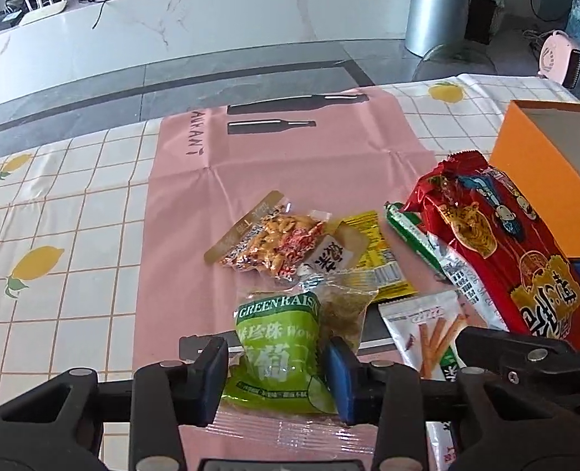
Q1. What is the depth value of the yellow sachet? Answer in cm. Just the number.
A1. 32.5

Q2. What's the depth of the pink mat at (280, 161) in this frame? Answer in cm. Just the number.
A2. 40.8

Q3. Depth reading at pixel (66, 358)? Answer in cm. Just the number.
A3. 26.9

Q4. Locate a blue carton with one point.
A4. No blue carton visible.

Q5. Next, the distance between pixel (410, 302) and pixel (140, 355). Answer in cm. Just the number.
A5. 20.1

